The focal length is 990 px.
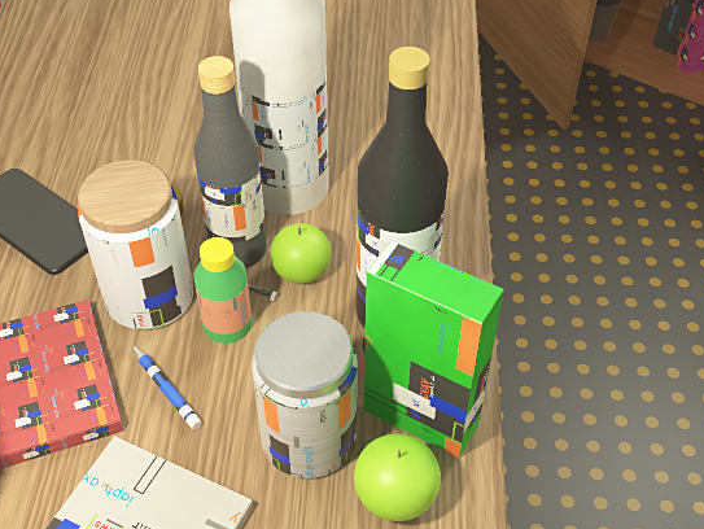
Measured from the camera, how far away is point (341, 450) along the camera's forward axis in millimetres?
831

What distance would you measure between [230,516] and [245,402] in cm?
12.1

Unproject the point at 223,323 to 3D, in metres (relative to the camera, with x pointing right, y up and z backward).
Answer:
(-0.120, -0.055, -0.919)

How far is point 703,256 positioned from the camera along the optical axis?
1831mm

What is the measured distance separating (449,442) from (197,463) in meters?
0.22

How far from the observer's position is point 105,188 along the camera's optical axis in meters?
0.87

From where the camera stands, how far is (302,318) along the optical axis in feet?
2.60

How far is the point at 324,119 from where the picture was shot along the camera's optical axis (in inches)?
39.16

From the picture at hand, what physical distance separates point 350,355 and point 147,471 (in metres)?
0.21

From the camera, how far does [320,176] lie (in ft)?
3.41

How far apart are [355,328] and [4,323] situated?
1.101 ft

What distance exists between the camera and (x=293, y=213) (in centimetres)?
105.4

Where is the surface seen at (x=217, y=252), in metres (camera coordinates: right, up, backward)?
(-0.120, 0.011, -0.876)

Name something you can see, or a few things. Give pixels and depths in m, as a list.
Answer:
- book (20, 387): 0.888 m
- bottle (222, 292): 0.887 m

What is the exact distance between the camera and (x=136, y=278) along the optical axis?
0.89 metres
